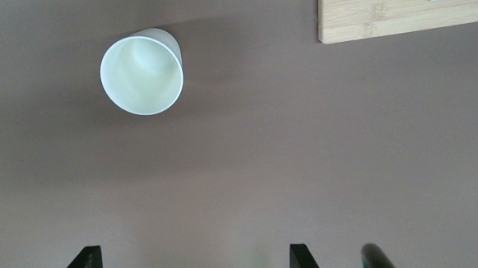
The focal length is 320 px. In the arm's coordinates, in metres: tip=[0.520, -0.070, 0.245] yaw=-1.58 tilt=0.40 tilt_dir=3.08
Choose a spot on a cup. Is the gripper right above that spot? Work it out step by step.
Cup: at (142, 74)
Spot straight below the gripper: (209, 80)
Error right in the image ≈ -0.075 m
Error up in the image ≈ 0.013 m
Image right, in the arm's axes = (cos(yaw), sin(yaw)) = (cos(-1.58), sin(-1.58)) = (-0.009, -1.000)
Image up, in the arm's axes = (-sin(yaw), cos(yaw)) = (1.000, -0.009)
Move = error right × image right + error up × image up = -0.075 × (-0.009, -1.000) + 0.013 × (1.000, -0.009) = (0.014, 0.075) m
Goal = tip + move = (0.520, -0.070) + (0.014, 0.075) = (0.534, 0.005) m
Distance to move = √(0.014² + 0.075²) = 0.076 m
Lined up (within 0.02 m)? 0.076 ≥ 0.02, so no
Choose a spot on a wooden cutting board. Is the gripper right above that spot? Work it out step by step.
Wooden cutting board: at (358, 8)
Spot straight below the gripper: (209, 80)
Error right in the image ≈ 0.155 m
Error up in the image ≈ 0.083 m
Image right, in the arm's axes = (cos(yaw), sin(yaw)) = (cos(-1.58), sin(-1.58)) = (-0.009, -1.000)
Image up, in the arm's axes = (-sin(yaw), cos(yaw)) = (1.000, -0.009)
Move = error right × image right + error up × image up = 0.155 × (-0.009, -1.000) + 0.083 × (1.000, -0.009) = (0.082, -0.156) m
Goal = tip + move = (0.520, -0.070) + (0.082, -0.156) = (0.602, -0.226) m
Distance to move = √(0.082² + (-0.156)²) = 0.176 m
Lined up (within 0.02 m)? 0.176 ≥ 0.02, so no
